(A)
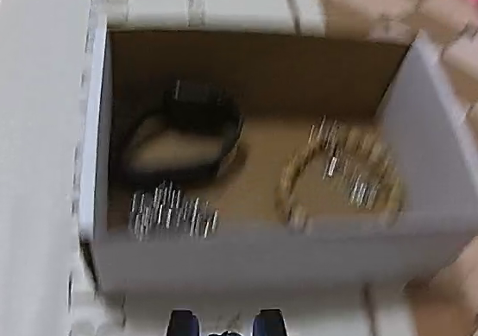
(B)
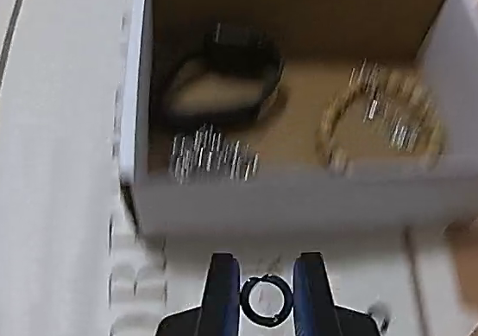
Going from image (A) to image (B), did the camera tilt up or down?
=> Down.
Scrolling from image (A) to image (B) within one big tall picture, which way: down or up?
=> Down.
